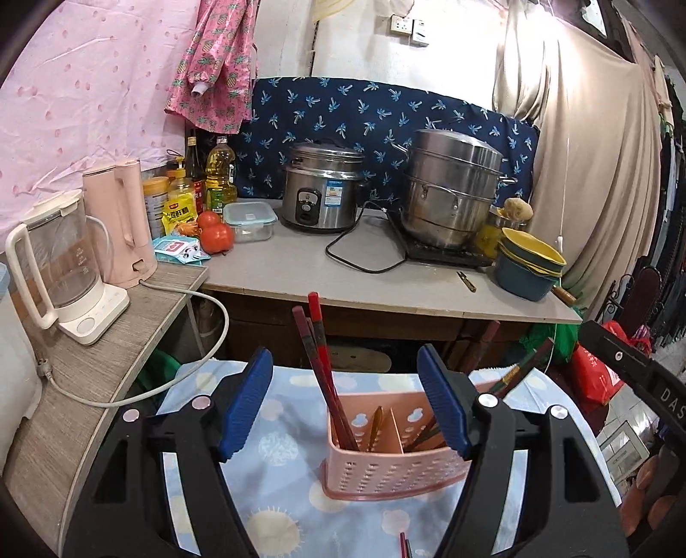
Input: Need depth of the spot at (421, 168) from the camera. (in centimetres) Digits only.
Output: 64.5
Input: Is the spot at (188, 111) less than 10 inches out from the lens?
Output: no
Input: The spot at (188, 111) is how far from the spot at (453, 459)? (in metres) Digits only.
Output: 1.052
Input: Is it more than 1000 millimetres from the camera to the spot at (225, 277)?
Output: no
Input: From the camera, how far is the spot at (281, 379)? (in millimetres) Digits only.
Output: 353
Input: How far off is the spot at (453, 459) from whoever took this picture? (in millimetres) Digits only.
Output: 186
